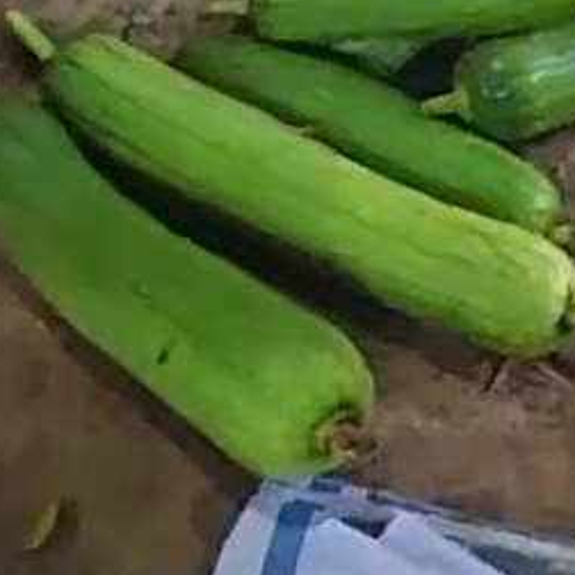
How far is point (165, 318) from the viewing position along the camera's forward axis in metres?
0.604

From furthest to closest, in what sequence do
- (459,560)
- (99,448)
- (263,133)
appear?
(263,133)
(99,448)
(459,560)

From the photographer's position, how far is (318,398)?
563mm

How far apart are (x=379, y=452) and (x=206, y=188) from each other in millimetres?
172

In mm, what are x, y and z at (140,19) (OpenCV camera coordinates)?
(-92, -168, 810)

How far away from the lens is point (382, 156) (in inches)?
26.91

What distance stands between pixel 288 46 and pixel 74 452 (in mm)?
263

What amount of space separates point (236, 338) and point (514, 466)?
0.488 ft

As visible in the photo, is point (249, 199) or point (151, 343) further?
point (249, 199)

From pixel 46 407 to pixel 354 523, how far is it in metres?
0.161

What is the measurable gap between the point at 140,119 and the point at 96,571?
0.799ft

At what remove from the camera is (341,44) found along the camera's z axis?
72.9cm

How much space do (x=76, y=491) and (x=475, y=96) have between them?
0.289 m

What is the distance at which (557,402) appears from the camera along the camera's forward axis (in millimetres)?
640

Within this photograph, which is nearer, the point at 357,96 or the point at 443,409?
the point at 443,409

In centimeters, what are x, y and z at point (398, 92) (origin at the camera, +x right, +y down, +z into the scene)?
(6.2, -10.9, 71.7)

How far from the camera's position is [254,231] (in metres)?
0.673

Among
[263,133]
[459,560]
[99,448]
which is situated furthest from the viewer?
[263,133]

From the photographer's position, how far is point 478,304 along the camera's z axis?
61.4cm

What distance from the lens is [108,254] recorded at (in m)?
0.645

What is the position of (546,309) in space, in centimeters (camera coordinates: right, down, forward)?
(12.2, 1.0, 60.3)

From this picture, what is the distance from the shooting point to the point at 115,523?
611mm

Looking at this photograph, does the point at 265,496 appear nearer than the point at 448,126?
Yes
